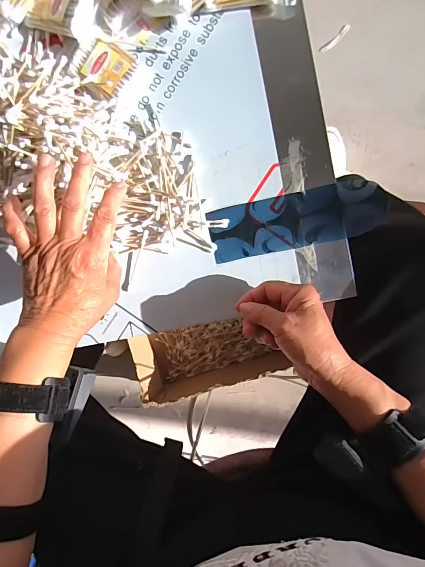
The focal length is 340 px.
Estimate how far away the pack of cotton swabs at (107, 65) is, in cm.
37.7
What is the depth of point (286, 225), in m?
0.38
